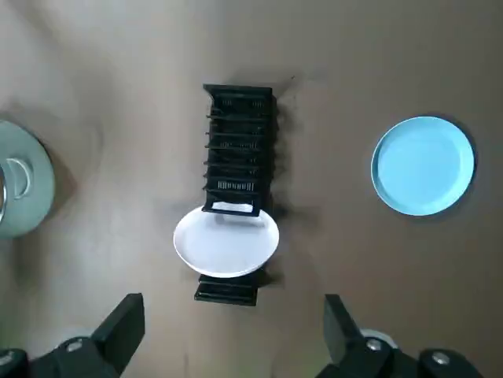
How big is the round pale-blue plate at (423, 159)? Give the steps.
Physical size ≈ 18.5 cm
Opposite edges: (371, 166), (474, 166)
Size in the image = 474 − 371 = 103 px
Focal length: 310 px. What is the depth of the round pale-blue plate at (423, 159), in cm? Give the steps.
Distance from the camera = focal length × physical size / size in the image = 310 × 18.5 / 103 = 55.7 cm
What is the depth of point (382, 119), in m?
0.579
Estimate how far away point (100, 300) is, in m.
0.687
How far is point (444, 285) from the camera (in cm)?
61.3
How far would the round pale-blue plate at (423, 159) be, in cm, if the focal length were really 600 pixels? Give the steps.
Distance from the camera = focal length × physical size / size in the image = 600 × 18.5 / 103 = 107.8 cm
